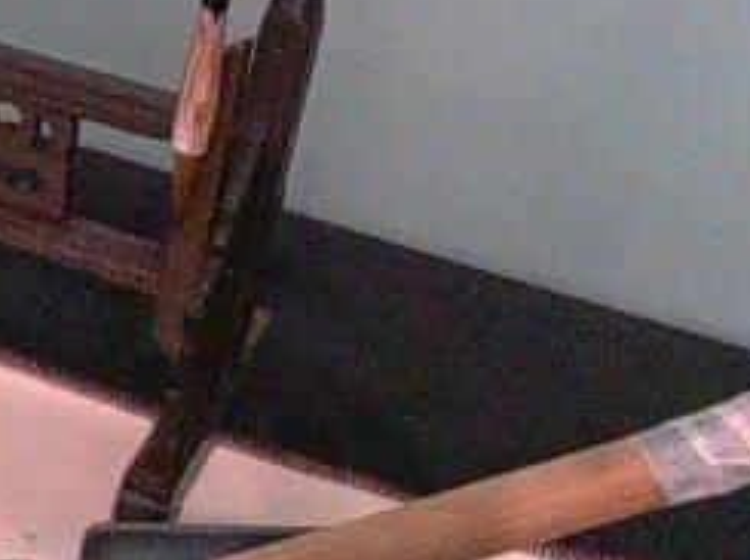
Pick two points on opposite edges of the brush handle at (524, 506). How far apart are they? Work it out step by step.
Real size ≈ 1.3 cm
Edge pixels: (514, 471), (535, 545)
Size in the image = sqrt((535 - 514)^2 + (545 - 471)^2) = 77 px
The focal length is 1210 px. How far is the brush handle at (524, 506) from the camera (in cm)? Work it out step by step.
Depth = focal length * real size / size in the image = 1210 * 1.3 / 77 = 20.4 cm
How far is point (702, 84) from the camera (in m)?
0.43
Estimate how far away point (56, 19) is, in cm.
50.6
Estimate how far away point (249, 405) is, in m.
0.39
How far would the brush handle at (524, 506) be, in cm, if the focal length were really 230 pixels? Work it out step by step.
Depth = focal length * real size / size in the image = 230 * 1.3 / 77 = 3.9 cm
